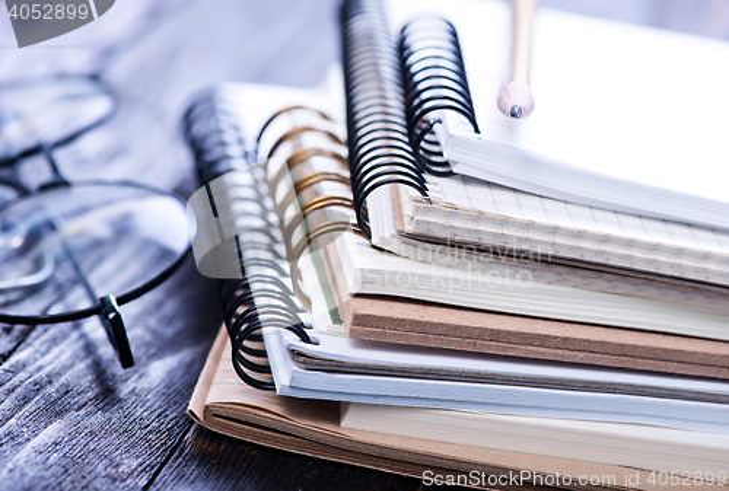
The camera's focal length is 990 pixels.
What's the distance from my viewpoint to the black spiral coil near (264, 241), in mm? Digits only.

370

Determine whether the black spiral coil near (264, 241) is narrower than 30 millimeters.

Yes.

